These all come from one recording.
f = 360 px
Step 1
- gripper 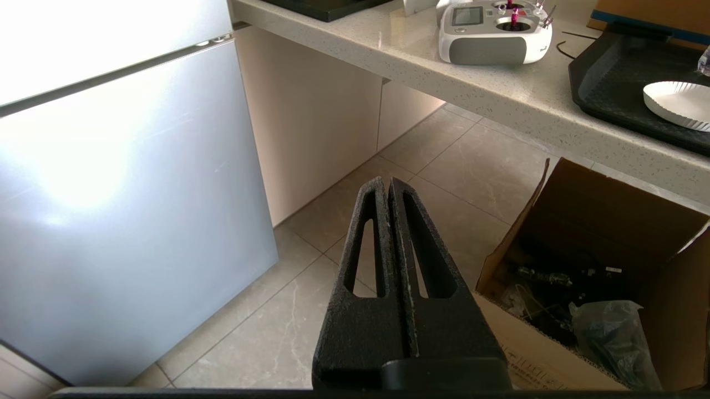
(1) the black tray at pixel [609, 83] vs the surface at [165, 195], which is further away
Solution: The surface at [165, 195].
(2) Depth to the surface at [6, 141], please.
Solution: Approx. 0.513 metres.
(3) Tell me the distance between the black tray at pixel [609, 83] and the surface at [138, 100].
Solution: Approx. 0.760 metres.
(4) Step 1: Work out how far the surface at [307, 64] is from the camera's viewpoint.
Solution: Approx. 1.022 metres.
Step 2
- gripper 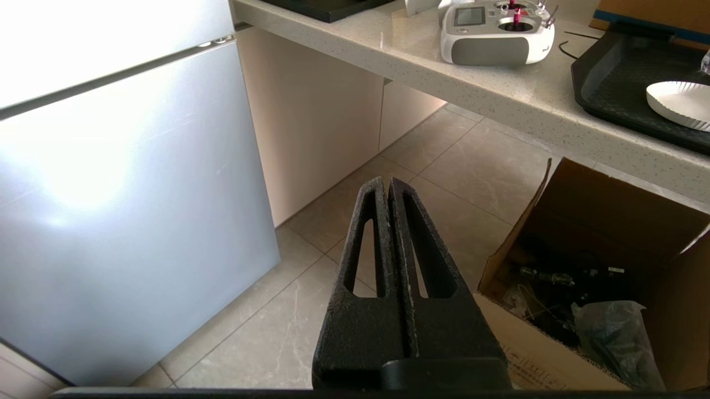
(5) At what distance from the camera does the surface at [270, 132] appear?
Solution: Approx. 1.034 metres.
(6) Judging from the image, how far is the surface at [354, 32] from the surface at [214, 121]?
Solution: Approx. 0.367 metres.
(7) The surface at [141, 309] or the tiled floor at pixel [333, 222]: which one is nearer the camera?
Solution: The surface at [141, 309].
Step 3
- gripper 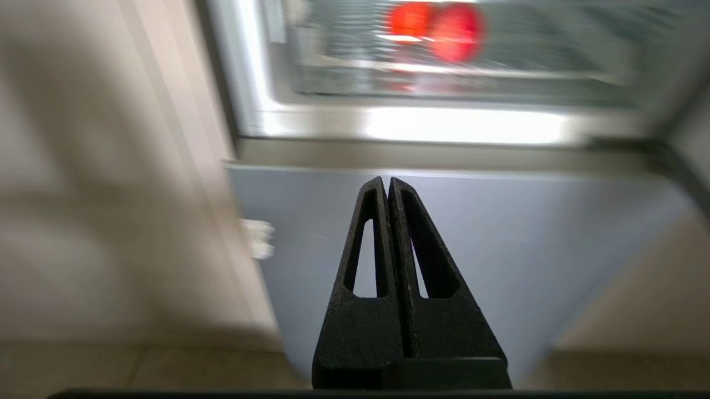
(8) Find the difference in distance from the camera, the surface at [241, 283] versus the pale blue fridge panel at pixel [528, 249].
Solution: Approx. 0.224 metres.
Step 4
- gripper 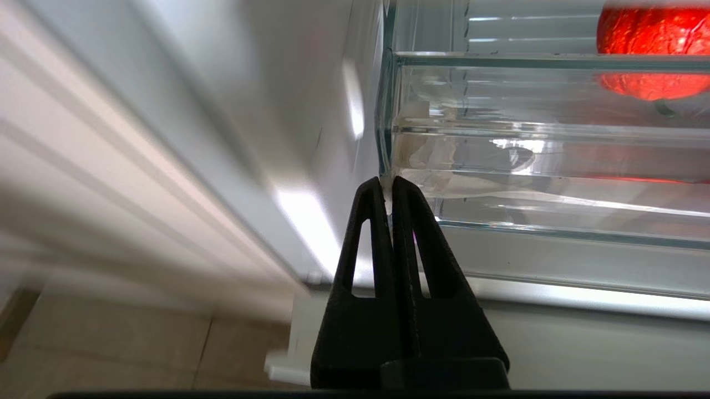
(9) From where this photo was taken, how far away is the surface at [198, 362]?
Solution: Approx. 0.993 metres.
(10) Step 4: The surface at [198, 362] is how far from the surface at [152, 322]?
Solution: Approx. 0.194 metres.
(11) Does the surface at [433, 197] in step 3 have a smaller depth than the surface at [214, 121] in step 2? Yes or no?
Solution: Yes.
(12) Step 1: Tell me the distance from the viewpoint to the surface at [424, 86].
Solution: Approx. 0.533 metres.
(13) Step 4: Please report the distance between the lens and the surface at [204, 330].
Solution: Approx. 1.021 metres.
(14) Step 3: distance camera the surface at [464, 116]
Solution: Approx. 0.485 metres.
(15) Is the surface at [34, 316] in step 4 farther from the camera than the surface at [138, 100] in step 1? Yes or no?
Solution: Yes.
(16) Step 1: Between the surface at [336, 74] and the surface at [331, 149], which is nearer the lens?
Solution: The surface at [336, 74].
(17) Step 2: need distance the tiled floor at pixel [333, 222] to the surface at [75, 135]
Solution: Approx. 0.890 metres.
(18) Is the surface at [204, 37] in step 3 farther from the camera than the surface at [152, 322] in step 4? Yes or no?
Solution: No.
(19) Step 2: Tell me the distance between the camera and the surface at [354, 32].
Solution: Approx. 0.603 metres.
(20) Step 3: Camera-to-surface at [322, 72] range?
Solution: Approx. 0.480 metres.
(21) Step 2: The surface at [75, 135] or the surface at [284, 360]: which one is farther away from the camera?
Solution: The surface at [284, 360].
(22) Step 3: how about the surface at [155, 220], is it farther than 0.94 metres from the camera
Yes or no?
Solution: No.
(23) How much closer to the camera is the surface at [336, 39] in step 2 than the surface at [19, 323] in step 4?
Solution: 0.497 metres.
